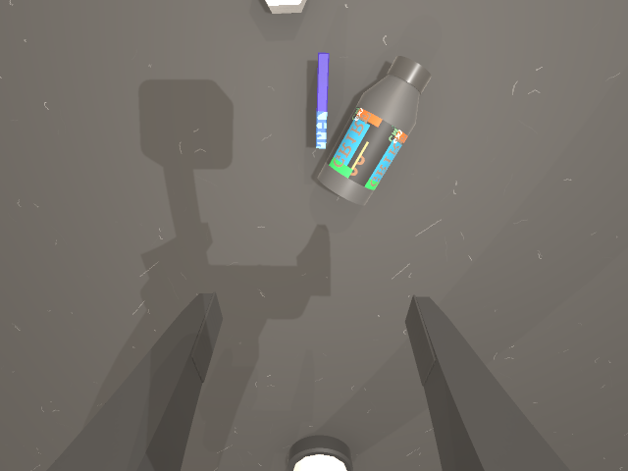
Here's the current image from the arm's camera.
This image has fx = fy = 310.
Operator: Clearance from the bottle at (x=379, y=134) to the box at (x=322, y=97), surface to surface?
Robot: 0.6 centimetres
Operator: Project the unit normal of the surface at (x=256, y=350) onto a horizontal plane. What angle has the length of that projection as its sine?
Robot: 0 deg
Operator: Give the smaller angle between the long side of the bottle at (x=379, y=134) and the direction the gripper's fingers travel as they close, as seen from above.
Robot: 62 deg
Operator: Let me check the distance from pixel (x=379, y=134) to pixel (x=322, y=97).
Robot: 4.9 centimetres
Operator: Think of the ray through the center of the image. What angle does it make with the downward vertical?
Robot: 22 deg
